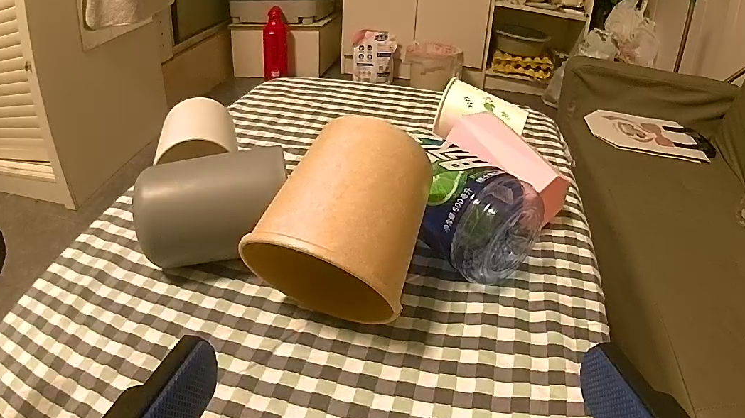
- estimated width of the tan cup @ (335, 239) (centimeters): 7.6
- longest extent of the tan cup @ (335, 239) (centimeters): 11.2
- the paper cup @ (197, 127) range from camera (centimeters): 29.9
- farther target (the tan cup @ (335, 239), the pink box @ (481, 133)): pink box
